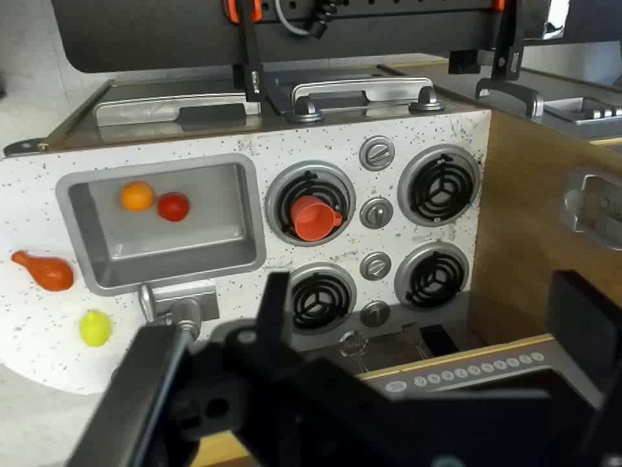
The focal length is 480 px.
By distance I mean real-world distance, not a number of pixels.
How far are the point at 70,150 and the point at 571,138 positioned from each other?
60.0cm

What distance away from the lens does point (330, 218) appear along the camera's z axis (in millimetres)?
637

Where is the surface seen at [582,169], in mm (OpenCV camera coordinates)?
(292, -69, 493)

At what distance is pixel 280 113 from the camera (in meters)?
0.718

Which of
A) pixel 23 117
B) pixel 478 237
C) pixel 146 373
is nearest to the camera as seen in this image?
pixel 146 373

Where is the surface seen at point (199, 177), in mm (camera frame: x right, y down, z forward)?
(-162, -82, 709)

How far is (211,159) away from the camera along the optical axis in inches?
25.44

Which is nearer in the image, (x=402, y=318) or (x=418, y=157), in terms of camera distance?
(x=418, y=157)

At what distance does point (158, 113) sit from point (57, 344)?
367 millimetres

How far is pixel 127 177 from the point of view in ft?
2.104

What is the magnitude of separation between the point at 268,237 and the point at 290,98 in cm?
21.9

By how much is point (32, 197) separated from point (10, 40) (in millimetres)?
558

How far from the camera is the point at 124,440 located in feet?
0.260

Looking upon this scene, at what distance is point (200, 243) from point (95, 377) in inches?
10.16

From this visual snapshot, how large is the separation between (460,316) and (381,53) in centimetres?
50.8

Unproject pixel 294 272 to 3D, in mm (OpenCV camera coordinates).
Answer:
(-24, 58, 716)

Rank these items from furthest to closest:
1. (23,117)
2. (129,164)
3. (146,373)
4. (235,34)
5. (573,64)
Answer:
(573,64), (23,117), (129,164), (235,34), (146,373)

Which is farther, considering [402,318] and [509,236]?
[402,318]

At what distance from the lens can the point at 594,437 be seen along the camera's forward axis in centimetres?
7.0

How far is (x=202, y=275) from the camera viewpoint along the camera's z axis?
689mm

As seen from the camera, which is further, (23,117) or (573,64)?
(573,64)

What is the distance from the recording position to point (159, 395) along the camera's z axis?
0.093 m

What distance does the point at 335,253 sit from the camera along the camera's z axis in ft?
2.364
